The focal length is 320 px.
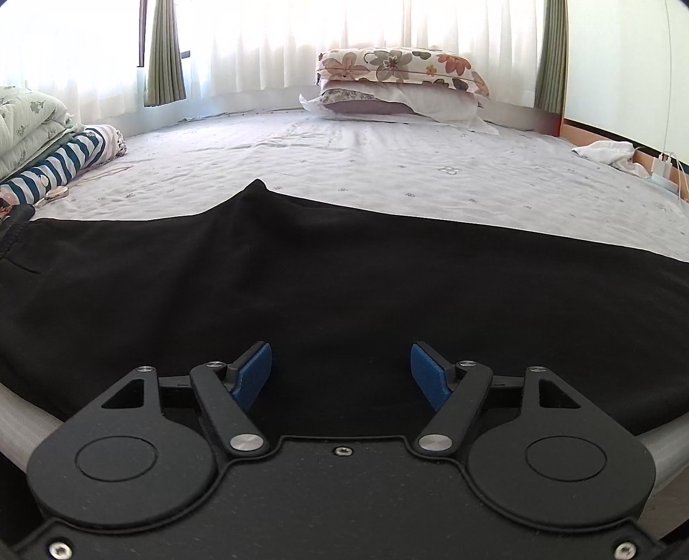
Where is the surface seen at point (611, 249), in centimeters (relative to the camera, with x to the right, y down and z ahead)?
(30.7, -2.5, 27.3)

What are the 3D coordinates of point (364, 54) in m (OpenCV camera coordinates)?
(0.082, -0.862, 1.069)

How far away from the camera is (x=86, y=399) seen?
119 mm

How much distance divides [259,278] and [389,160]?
43.4 centimetres

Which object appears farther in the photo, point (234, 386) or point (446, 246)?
point (446, 246)

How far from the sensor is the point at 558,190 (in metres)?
0.49

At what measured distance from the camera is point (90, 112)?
97.5cm

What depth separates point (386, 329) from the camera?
0.592ft

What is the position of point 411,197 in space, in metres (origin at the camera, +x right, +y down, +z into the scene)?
(0.084, -0.093, 0.390)

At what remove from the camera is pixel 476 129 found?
1141mm

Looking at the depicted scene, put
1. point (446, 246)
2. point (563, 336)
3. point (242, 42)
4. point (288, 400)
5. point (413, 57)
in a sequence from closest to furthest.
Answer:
point (288, 400), point (563, 336), point (446, 246), point (413, 57), point (242, 42)

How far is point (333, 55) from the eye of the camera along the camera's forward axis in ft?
3.53

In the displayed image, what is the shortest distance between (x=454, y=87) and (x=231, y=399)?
1365mm

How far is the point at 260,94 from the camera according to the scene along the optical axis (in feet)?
5.09

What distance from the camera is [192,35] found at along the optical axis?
129.9cm

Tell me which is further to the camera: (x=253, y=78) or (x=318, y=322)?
(x=253, y=78)

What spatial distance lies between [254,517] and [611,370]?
212 millimetres

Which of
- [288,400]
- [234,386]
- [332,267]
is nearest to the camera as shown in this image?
[234,386]

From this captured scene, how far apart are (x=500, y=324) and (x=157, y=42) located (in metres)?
1.96

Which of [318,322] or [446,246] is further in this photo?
[446,246]

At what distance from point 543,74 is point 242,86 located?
1756 mm

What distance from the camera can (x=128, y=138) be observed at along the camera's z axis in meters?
1.31

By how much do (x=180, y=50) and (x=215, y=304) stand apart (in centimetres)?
193.8
